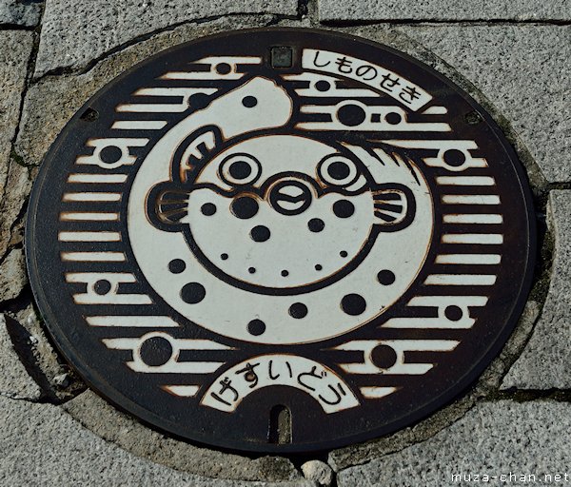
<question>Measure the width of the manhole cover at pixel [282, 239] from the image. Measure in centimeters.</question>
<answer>About 64.5 centimeters.</answer>
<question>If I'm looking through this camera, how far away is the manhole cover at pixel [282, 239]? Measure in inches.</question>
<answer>About 54.0 inches.</answer>
